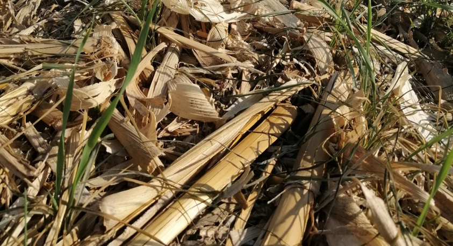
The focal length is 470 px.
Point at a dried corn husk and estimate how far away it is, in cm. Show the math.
Location: (191, 159)
Edge pixels: (104, 220), (326, 75)
Size in pixels = √((326 − 104)² + (220 − 75)²) = 265 px
True size ≈ 22.8 cm
Distance = focal length × true size ÷ size in pixels = 470 × 22.8 ÷ 265 = 40.4 cm
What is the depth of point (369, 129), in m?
0.42
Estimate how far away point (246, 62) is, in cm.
48.6
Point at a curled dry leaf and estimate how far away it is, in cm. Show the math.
Location: (87, 93)
Edge pixels: (58, 93), (112, 93)
Size in pixels = 112 − 58 = 54 px
True size ≈ 4.8 cm
Distance = focal length × true size ÷ size in pixels = 470 × 4.8 ÷ 54 = 41.8 cm
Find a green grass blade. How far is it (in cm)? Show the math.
Location: (66, 116)
Edge pixels: (55, 196), (93, 17)
Size in pixels = √((93 − 55)² + (196 − 17)²) = 183 px
True size ≈ 13.2 cm
Distance = focal length × true size ÷ size in pixels = 470 × 13.2 ÷ 183 = 33.9 cm
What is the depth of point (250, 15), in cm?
51.8
